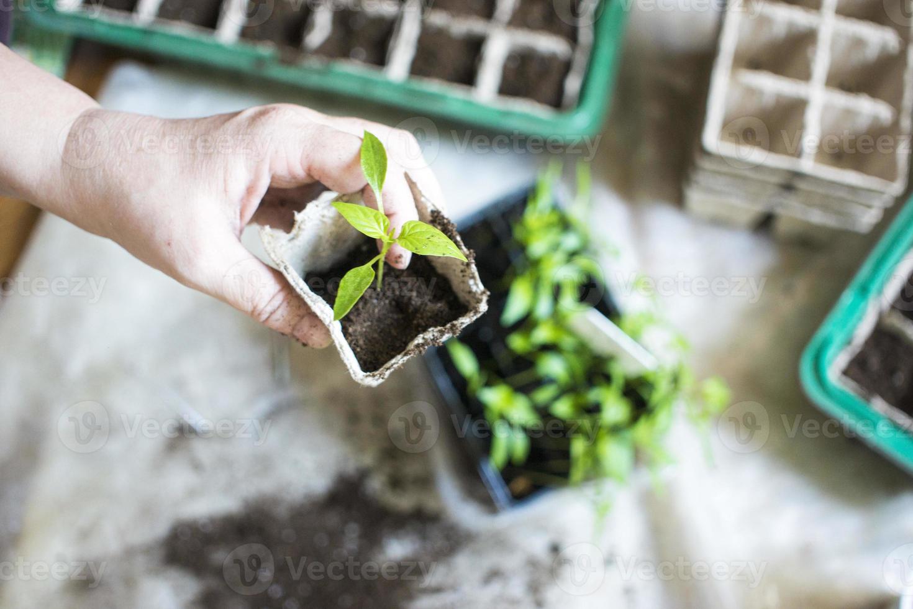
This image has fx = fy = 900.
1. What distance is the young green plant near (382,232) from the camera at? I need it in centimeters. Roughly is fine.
Around 31 centimeters.
